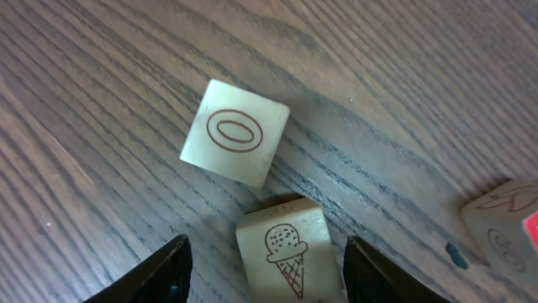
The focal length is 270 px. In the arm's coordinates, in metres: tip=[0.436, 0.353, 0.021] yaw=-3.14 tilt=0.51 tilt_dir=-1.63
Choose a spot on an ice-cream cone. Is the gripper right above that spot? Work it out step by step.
Ice-cream cone: pixel (286, 248)
Going straight down, the gripper lands at: (266, 250)
Offset right in the image ≈ 0.007 m
Offset up in the image ≈ 0.002 m
Image right, in the arm's axes = (cos(yaw), sin(yaw)) = (cos(-3.14), sin(-3.14)) = (-1.000, -0.002)
Image up, in the arm's axes = (-sin(yaw), cos(yaw)) = (0.002, -1.000)
Move = offset right × image right + offset up × image up = 0.007 × (-1.000, -0.002) + 0.002 × (0.002, -1.000) = (-0.007, -0.002) m
Target = tip + move = (0.436, 0.353) + (-0.007, -0.002) = (0.429, 0.351) m
Length of the move = √((-0.007)² + (-0.002)²) = 0.007 m
Lined up (within 0.02 m)? 0.007 < 0.02, so yes
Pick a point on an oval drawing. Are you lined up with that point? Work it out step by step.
Oval drawing: pixel (235, 132)
Going straight down, the gripper lands at: (266, 250)
Offset right in the image ≈ -0.010 m
Offset up in the image ≈ 0.041 m
Image right, in the arm's axes = (cos(yaw), sin(yaw)) = (cos(-3.14), sin(-3.14)) = (-1.000, -0.002)
Image up, in the arm's axes = (-sin(yaw), cos(yaw)) = (0.002, -1.000)
Move = offset right × image right + offset up × image up = -0.010 × (-1.000, -0.002) + 0.041 × (0.002, -1.000) = (0.010, -0.041) m
Target = tip + move = (0.436, 0.353) + (0.010, -0.041) = (0.446, 0.312) m
Length of the move = √(0.010² + (-0.041)²) = 0.042 m
Lined up (within 0.02 m)? 0.042 ≥ 0.02, so no
